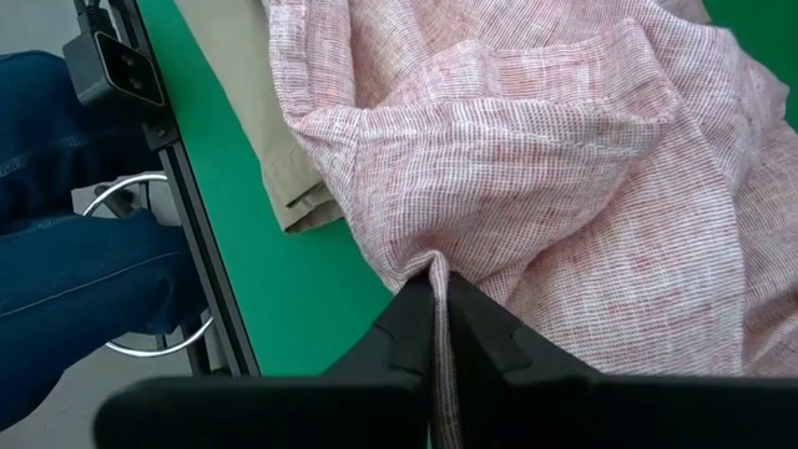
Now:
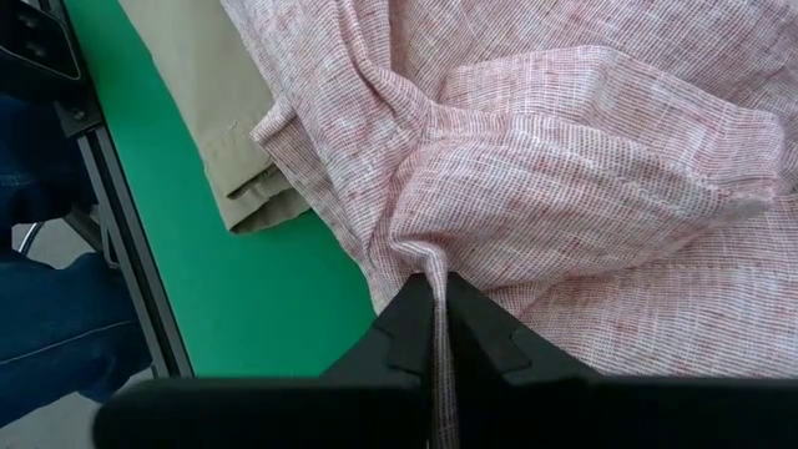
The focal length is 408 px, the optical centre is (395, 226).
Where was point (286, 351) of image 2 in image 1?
[325, 329]
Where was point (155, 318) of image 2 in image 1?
[220, 300]
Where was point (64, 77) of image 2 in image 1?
[153, 104]
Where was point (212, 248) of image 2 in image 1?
[267, 244]
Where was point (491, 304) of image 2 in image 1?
on the gripper
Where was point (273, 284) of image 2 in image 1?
[316, 275]
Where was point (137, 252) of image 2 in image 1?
[206, 246]
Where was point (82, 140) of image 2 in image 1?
[163, 153]
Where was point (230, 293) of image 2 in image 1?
[281, 281]
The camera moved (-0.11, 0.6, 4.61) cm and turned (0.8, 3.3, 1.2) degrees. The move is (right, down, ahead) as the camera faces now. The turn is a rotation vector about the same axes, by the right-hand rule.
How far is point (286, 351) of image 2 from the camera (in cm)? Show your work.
Same point in image 1: (325, 329)
Lens distortion: small
Corrected for the turn = (325, 329) rotated by (-0.8, -3.3, -1.2) degrees = (303, 338)
Disparity in x = 303 − 286 = 17 px
Pixels from centre = 303 − 395 = -92 px
Depth = (focal length × move right − pixels from centre × move ahead) / disparity = (408 × (-0.11) − (-92) × 4.61) / 17 = (-44.88 − (-424.12)) / 17 = 379.24 / 17 = 22.3 cm
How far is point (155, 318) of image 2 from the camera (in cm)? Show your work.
Same point in image 1: (220, 300)
Lens distortion: small
Corrected for the turn = (220, 300) rotated by (-0.8, -3.3, -1.2) degrees = (193, 312)
Disparity in x = 193 − 155 = 38 px
Pixels from centre = 193 − 395 = -202 px
Depth = (focal length × move right − pixels from centre × move ahead) / disparity = (408 × (-0.11) − (-202) × 4.61) / 38 = (-44.88 − (-931.22)) / 38 = 886.34 / 38 = 23.3 cm
